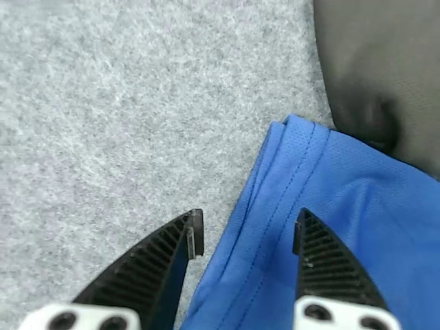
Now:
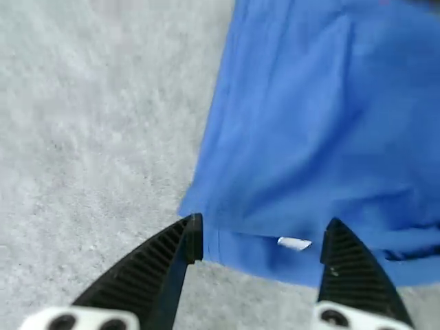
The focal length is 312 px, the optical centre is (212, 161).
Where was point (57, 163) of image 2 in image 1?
[37, 283]
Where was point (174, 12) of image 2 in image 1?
[192, 162]
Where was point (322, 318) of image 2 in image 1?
on the gripper
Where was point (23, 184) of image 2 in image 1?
out of view
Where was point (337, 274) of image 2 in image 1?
on the gripper
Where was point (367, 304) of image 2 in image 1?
on the gripper
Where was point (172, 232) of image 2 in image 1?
on the gripper
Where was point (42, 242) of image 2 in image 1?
out of view
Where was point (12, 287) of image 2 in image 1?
out of view
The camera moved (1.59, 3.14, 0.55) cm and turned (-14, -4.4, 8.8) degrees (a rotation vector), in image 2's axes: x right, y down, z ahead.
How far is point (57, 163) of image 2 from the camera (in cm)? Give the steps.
Same point in image 1: (37, 283)
Lens distortion: small
With the camera's turn undone = (37, 283) rotated by (14, 4.4, -8.8) degrees = (91, 219)
Parallax in y = 219 - 163 = 56 px
Pixels from centre = 219 - 161 = 58 px
Depth = (focal length · move down - pixels from centre · move ahead) / parallax = (312 · 3.14 - 58 · 0.55) / 56 = (979.68 - 31.9) / 56 = 947.78 / 56 = 16.9 cm
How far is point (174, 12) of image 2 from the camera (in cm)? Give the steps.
Same point in image 1: (192, 162)
Lens distortion: small
With the camera's turn undone = (192, 162) rotated by (14, 4.4, -8.8) degrees = (210, 86)
Parallax in y = 86 - 12 = 74 px
Pixels from centre = 86 - 161 = -75 px
Depth = (focal length · move down - pixels from centre · move ahead) / parallax = (312 · 3.14 - (-75) · 0.55) / 74 = (979.68 - (-41.25)) / 74 = 1020.93 / 74 = 13.8 cm
